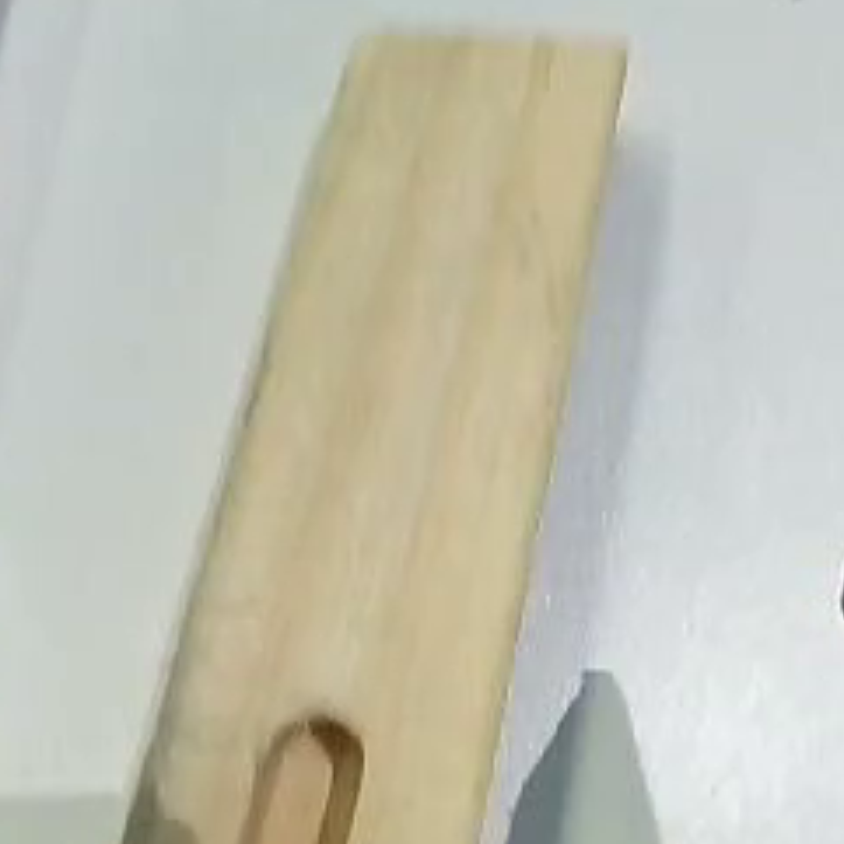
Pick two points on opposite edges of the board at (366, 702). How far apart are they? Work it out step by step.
Physical size ≈ 3.7 cm
Edges: (179, 649), (495, 739)
Size in pixels = √((495 - 179)² + (739 - 649)²) = 329 px
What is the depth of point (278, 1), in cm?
17.1
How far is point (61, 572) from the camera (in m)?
0.144
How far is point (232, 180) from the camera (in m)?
0.161
